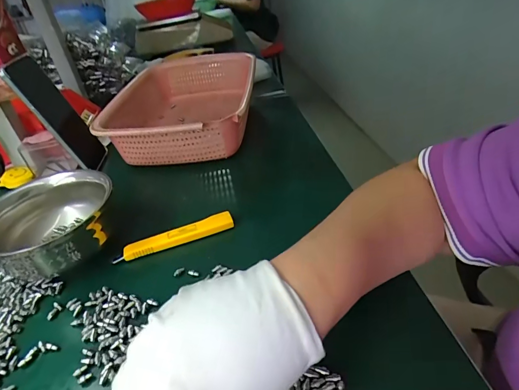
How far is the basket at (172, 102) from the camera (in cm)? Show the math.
Edges: (89, 127), (249, 106)
Real size across the line of sight: about 26.5 cm
Size in pixels = sqrt((249 - 89)^2 + (127 - 106)^2) = 161 px
Focal length: about 340 px
Distance from the camera = focal length * real size / size in pixels = 340 * 26.5 / 161 = 56.0 cm
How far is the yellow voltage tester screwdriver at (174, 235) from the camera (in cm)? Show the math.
Edges: (113, 261), (232, 218)
Real size across the line of sight: about 13.1 cm
Size in pixels = sqrt((232 - 113)^2 + (261 - 218)^2) = 127 px
Distance from the camera = focal length * real size / size in pixels = 340 * 13.1 / 127 = 35.1 cm
